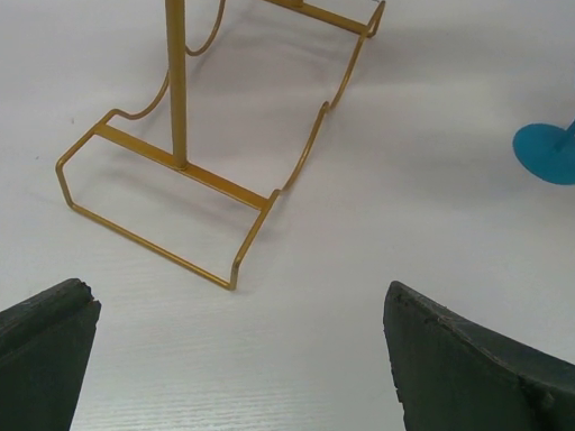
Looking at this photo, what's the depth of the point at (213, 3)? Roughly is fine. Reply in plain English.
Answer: Close to 22 inches.
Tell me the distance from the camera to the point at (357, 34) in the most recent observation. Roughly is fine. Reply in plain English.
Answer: Approximately 22 inches.
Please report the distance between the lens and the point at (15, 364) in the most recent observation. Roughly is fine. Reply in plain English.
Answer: Its depth is about 4 inches.
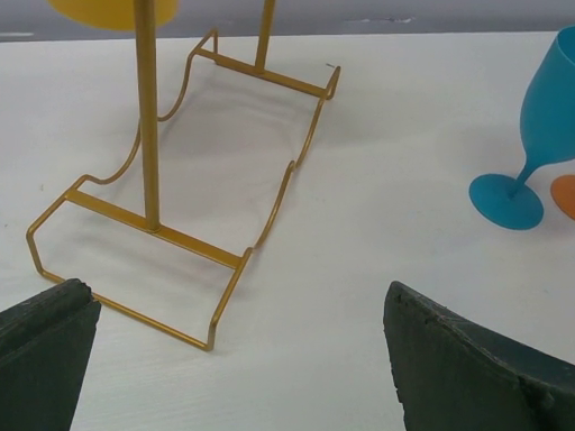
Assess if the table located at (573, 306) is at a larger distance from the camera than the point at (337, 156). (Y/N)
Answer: N
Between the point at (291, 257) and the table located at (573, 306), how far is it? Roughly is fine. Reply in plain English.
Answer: Around 10 inches, point to point.
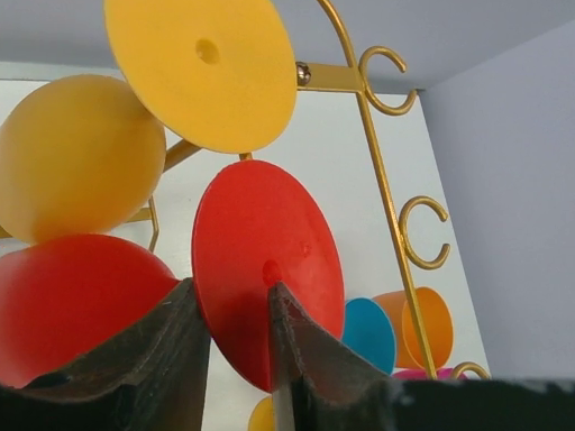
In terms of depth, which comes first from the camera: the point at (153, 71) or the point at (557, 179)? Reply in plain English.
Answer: The point at (153, 71) is closer to the camera.
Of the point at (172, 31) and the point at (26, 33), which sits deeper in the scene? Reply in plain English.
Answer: The point at (26, 33) is deeper.
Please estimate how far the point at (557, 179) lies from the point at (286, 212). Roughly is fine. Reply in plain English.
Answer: Approximately 29 inches.
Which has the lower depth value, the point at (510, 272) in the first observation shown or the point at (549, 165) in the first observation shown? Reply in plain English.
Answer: It's the point at (510, 272) in the first observation shown.
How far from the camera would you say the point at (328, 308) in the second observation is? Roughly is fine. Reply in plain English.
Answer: Depth: 16 inches.
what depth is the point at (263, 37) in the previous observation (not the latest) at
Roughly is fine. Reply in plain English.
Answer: 19 inches or so.
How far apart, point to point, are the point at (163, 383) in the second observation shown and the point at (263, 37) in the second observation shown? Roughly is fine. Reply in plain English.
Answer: Roughly 13 inches in a straight line.
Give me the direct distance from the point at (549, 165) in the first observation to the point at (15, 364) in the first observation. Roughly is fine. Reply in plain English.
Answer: About 19 inches.
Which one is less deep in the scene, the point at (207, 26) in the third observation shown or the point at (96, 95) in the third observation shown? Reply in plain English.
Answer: The point at (207, 26) in the third observation shown is closer.
